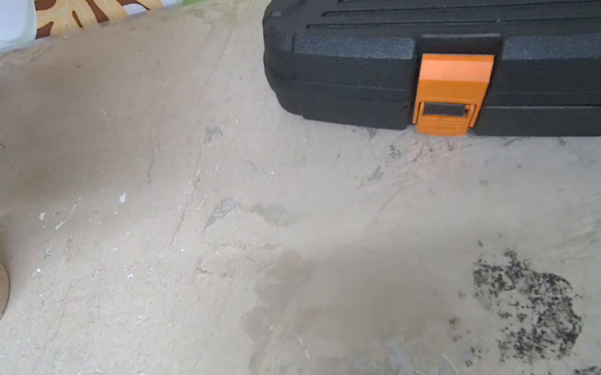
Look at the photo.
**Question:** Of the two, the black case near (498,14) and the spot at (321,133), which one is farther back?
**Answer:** The spot at (321,133).

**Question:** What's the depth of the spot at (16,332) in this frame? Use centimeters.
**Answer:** 23.9 centimeters.

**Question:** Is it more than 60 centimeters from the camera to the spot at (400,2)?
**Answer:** Nope.

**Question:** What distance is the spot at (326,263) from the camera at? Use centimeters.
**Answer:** 24.0 centimeters.

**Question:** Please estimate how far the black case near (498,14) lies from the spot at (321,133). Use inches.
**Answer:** 4.8 inches.

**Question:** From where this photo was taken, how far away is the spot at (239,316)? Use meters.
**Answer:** 0.228 meters.

